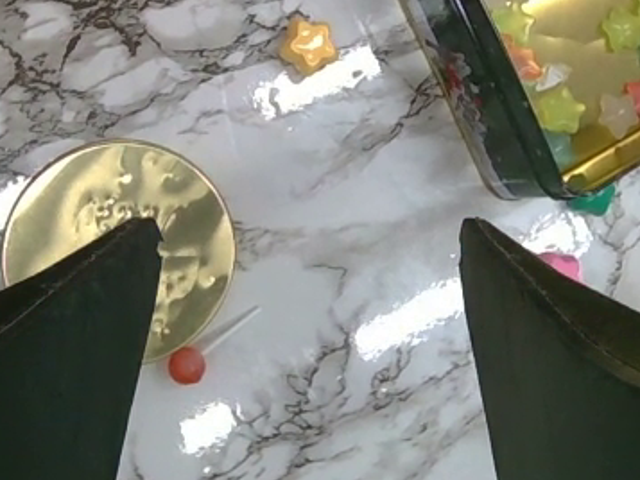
Tell me how wide the orange star is. Measure in cm. Leave out the unit.
=> 2.4
distance camera the gold lid
Measure in cm. Leave out the unit.
=> 25.2
How distant is the orange star at pixel (305, 40) from the red lollipop at pixel (183, 364) in cm? Leave out the unit.
=> 13.2
